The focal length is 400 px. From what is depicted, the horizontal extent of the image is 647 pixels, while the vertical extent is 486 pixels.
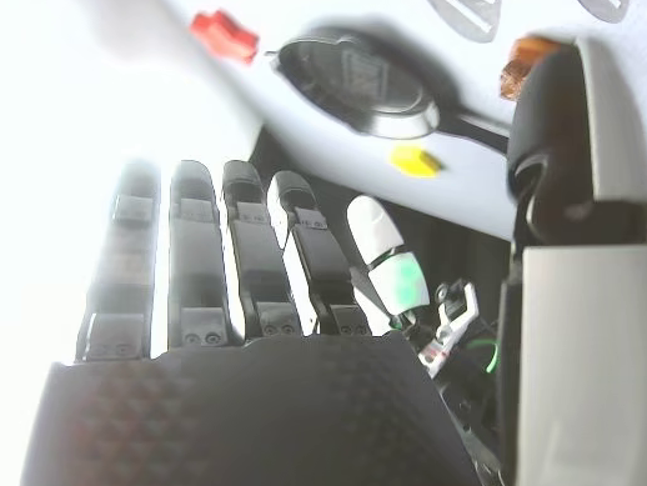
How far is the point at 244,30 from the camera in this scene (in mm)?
392

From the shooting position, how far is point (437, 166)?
501 mm

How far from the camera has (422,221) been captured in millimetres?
808

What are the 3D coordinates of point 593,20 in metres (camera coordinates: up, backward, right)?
(0.123, -0.215, 0.148)

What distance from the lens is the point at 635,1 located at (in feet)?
0.631

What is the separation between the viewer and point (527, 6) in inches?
9.01

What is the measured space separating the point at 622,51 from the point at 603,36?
1.5 cm

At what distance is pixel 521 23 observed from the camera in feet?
0.791

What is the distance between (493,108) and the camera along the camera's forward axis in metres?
0.332

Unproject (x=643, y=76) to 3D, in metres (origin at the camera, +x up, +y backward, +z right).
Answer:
(0.102, -0.233, 0.195)

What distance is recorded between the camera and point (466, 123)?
1.207 feet

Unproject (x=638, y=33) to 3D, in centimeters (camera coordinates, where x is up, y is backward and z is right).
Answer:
(11.4, -20.8, 17.0)

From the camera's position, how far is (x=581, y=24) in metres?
0.221
